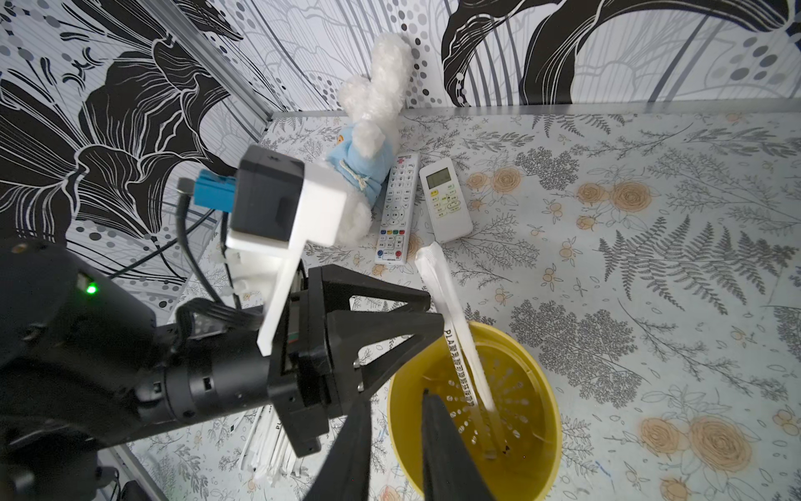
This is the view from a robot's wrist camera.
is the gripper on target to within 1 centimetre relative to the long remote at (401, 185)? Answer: Nope.
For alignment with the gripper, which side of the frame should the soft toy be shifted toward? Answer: Right.
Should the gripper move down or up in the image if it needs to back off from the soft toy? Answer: Down.
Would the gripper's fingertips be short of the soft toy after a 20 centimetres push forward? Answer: Yep.
